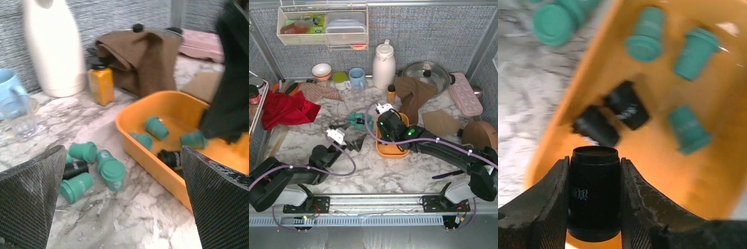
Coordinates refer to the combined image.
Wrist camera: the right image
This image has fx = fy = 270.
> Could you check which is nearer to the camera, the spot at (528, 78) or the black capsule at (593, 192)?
The black capsule at (593, 192)
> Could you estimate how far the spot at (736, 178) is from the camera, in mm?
234 mm
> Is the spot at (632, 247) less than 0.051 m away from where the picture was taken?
No
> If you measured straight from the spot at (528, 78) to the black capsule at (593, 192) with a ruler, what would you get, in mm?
185 mm
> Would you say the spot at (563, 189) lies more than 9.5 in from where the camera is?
No
